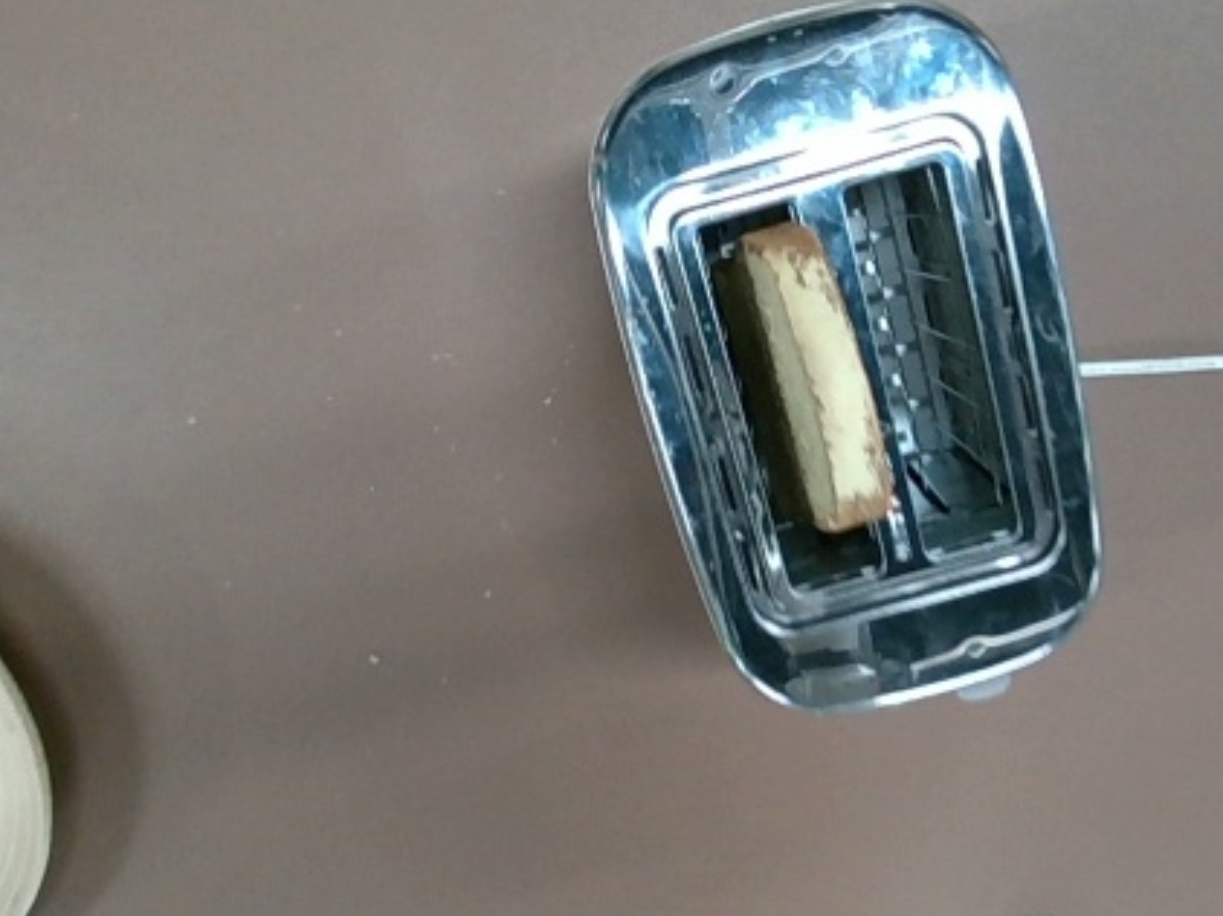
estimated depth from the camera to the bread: 36.0 cm
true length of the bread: 10.3 cm
